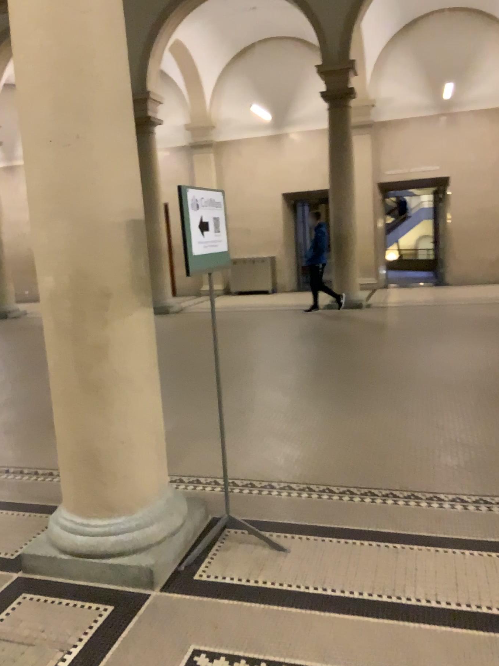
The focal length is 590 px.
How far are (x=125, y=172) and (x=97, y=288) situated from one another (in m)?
0.55

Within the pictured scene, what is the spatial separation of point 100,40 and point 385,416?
3539 millimetres

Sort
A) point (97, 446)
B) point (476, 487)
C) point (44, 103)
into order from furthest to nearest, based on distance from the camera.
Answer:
point (476, 487) → point (97, 446) → point (44, 103)

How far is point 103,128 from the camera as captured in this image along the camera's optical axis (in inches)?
103

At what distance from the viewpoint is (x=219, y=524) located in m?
3.31

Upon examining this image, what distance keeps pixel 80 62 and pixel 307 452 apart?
9.60ft

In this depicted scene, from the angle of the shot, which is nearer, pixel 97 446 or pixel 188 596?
pixel 188 596

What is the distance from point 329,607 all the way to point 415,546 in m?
0.67

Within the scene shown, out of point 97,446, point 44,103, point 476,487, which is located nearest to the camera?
point 44,103

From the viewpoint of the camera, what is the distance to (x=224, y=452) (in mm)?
4462

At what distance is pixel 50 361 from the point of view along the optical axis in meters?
2.86

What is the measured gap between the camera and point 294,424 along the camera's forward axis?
4907 mm

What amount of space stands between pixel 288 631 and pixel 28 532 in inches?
67.7

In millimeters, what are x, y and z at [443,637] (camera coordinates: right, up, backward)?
(742, -1165, -2303)

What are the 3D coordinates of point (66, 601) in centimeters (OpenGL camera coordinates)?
(-82, -120, -268)

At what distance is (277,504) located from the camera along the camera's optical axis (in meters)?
3.50

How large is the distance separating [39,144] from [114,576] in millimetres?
2010

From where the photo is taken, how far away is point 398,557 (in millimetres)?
2873

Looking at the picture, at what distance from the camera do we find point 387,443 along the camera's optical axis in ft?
14.2

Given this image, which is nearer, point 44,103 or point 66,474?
point 44,103

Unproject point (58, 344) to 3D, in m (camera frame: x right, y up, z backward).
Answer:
(-0.90, -0.05, -2.79)

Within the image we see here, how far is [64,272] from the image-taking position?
269cm
